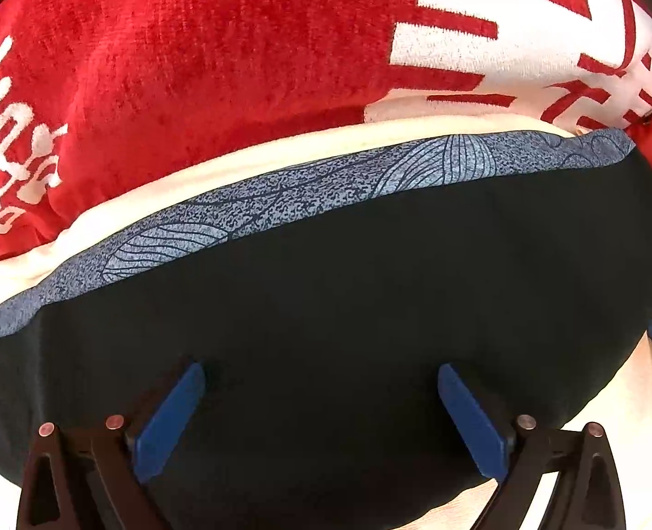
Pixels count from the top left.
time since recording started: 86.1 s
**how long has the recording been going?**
it's been going for 86.1 seconds.

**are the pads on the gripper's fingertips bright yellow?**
no, the pads on the fingertips are blue.

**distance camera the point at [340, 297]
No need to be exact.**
13 cm

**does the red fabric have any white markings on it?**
yes, it does

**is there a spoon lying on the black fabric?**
no, there isn't

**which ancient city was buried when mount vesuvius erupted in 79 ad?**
pompeii

